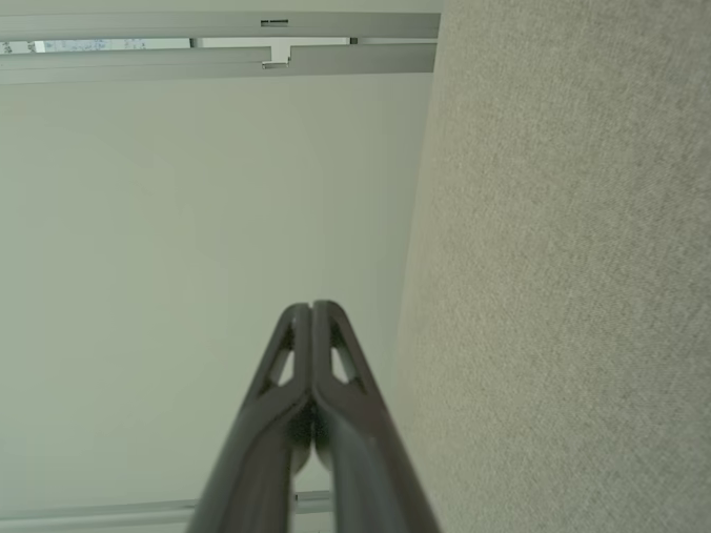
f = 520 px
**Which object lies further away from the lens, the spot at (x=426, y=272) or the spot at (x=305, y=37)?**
the spot at (x=305, y=37)

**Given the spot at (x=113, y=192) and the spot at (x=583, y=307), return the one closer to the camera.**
the spot at (x=583, y=307)

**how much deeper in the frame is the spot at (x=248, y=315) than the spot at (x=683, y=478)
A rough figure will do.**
29 in

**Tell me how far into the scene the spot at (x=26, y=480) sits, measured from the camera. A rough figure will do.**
41 in

